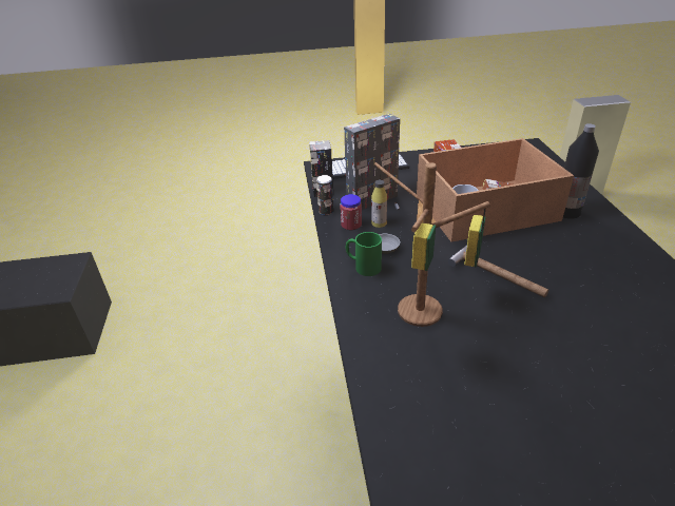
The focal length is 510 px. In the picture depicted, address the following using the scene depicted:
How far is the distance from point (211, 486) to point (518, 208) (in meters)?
1.344

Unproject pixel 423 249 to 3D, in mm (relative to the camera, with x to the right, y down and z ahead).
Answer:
(185, -8, 1094)

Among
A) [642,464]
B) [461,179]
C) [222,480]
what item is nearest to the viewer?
[642,464]

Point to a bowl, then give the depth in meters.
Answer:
(389, 242), 1.632 meters

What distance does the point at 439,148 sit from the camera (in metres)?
2.035

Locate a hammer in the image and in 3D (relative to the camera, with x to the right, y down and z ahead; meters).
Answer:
(500,273), at (0.470, 0.059, 1.468)

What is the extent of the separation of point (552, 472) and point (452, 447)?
19.3cm

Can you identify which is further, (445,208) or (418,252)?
(445,208)

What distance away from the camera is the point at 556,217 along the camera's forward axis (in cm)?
168.9

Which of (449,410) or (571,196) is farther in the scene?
(571,196)

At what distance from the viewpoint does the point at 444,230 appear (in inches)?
65.69

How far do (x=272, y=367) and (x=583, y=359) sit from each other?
121.5cm

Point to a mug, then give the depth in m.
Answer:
(367, 255), 1.465 m

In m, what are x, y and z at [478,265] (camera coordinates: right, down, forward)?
(0.419, 0.036, 1.512)

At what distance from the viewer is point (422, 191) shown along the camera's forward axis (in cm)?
179.9

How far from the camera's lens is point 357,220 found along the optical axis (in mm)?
1687

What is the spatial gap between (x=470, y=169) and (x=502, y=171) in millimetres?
135

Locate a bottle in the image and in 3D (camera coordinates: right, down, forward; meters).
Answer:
(580,170), at (0.768, -0.261, 1.606)

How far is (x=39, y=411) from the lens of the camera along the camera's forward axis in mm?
1933

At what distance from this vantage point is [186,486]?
167.0 cm

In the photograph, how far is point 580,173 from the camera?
5.289ft
